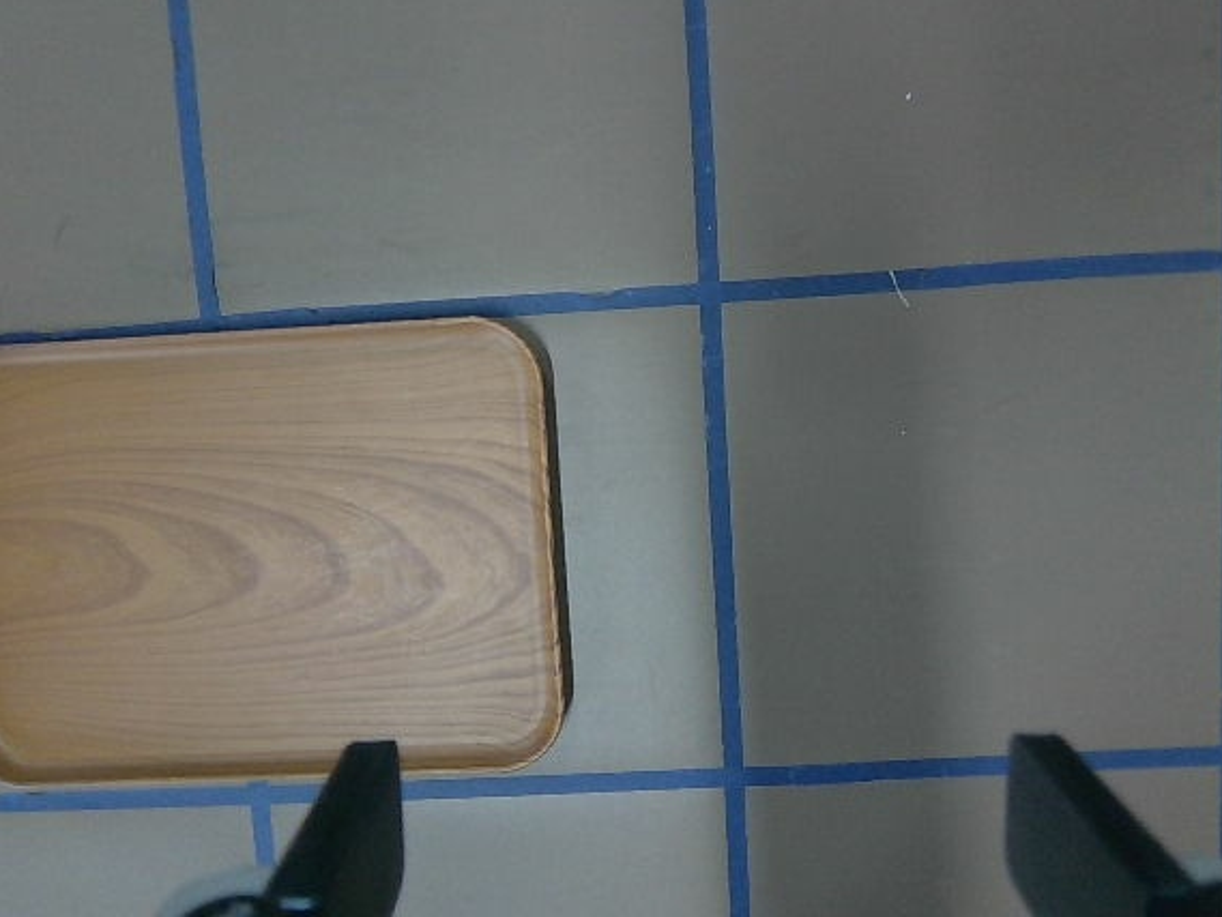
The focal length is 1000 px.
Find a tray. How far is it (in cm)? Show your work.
Location: (258, 550)
Edge pixels: (232, 334), (257, 776)
Size in pixels = √((257 - 232)² + (776 - 334)²) = 443 px
True size ≈ 22.6 cm
Distance from the camera = focal length × true size / size in pixels = 1000 × 22.6 / 443 = 51.0 cm
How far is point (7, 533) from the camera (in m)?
0.502
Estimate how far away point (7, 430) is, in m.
0.497
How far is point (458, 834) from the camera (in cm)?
51.0
